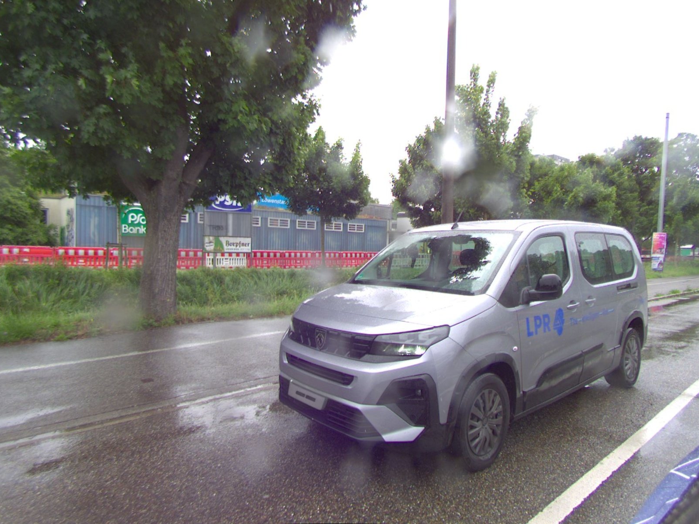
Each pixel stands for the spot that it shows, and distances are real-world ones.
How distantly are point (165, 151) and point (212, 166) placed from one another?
1406 mm

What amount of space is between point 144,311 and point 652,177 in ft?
160

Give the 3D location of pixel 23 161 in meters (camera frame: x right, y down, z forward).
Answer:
(-5.85, -1.75, 7.60)

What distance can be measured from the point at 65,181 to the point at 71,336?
10.8 ft

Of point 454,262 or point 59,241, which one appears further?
point 59,241

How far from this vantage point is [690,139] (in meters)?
41.1

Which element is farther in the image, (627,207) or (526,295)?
(627,207)

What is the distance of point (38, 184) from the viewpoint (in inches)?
295

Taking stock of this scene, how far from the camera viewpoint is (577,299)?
400 cm

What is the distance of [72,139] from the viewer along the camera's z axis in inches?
245

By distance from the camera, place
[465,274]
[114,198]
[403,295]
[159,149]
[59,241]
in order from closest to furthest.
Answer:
[403,295]
[465,274]
[159,149]
[114,198]
[59,241]

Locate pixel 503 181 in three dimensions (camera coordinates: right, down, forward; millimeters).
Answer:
(5069, -2555, 14420)

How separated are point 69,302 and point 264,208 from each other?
25172 millimetres

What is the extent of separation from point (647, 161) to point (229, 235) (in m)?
52.6

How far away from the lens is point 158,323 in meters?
7.50

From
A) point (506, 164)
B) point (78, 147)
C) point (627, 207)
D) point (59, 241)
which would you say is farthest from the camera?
point (627, 207)

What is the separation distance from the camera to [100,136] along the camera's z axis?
5.94 m

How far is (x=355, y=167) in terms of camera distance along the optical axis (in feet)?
62.9

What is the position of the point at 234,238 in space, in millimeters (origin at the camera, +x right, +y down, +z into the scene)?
(-4672, -918, 17493)

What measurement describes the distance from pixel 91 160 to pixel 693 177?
152 ft

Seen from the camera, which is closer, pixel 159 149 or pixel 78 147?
pixel 78 147

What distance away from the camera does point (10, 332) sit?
6.27m

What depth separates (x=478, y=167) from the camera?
1471cm
